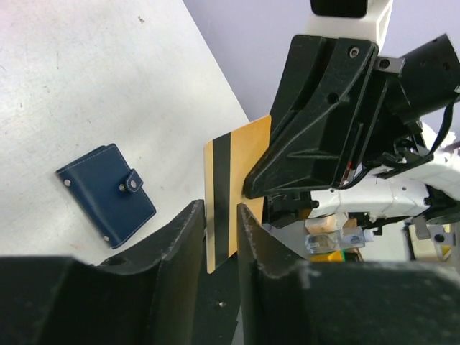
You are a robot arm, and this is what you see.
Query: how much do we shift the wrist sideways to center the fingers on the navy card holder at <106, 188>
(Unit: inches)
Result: Left by 5.3 in
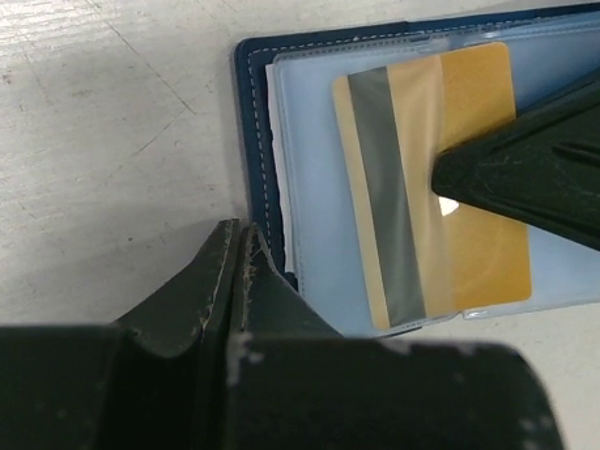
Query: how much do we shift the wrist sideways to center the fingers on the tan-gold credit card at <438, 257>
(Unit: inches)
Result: Right by 2.4 in
